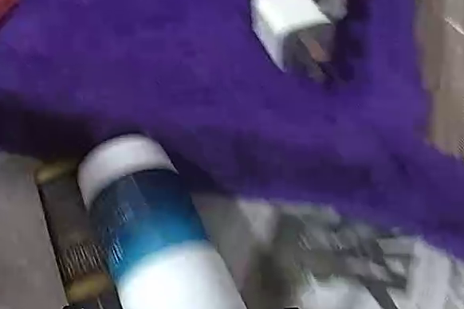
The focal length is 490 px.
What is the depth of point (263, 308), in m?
0.166
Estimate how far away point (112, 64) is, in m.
0.236
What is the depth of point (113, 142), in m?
0.170
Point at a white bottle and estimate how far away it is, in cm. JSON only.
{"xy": [177, 291], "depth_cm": 14.0}
